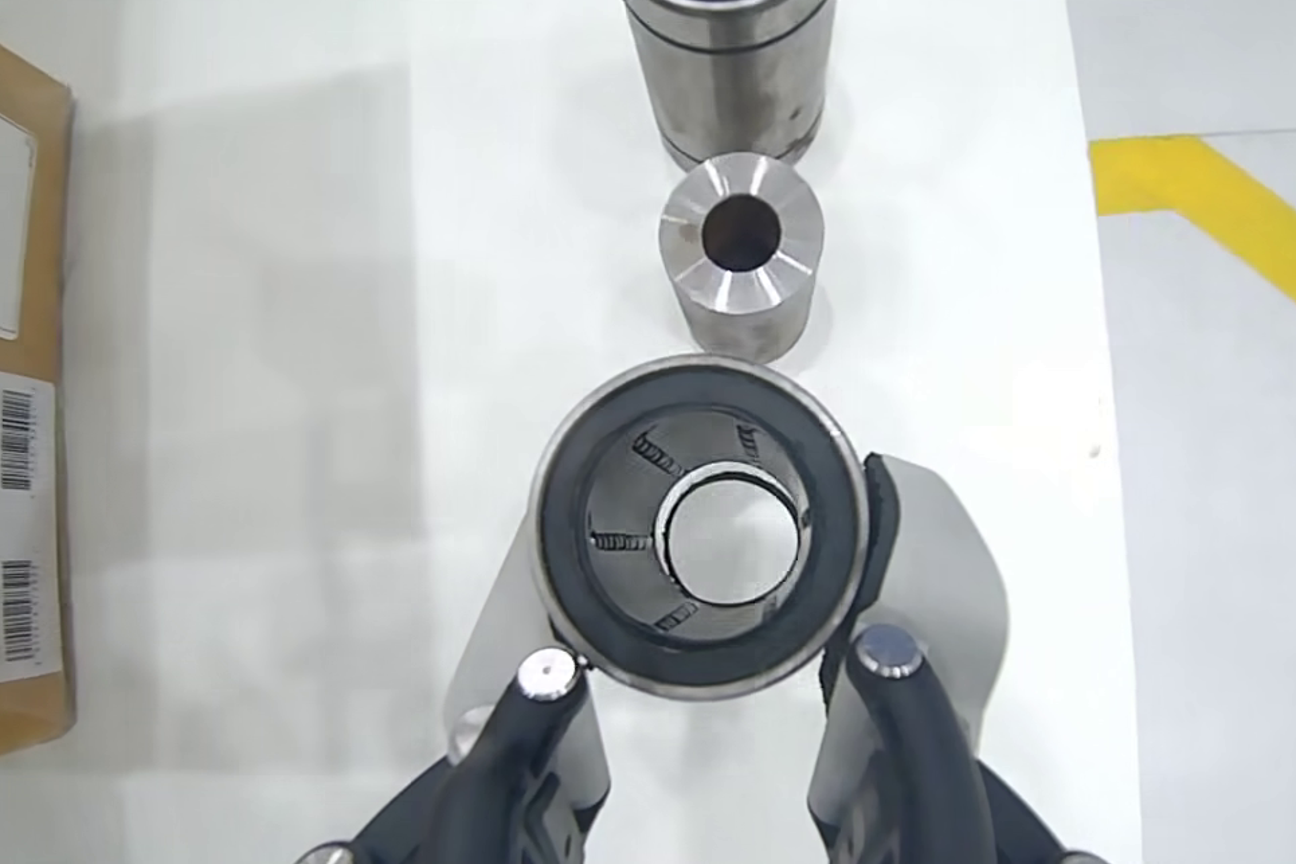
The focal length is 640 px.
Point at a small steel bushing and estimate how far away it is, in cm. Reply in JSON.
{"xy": [740, 260], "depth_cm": 14.8}
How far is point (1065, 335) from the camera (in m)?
0.18
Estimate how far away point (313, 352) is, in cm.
20.7
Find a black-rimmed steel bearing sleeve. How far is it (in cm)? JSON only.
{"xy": [567, 527], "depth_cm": 9.9}
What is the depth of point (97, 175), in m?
0.22
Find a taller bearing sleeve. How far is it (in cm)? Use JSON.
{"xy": [729, 4], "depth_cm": 12.4}
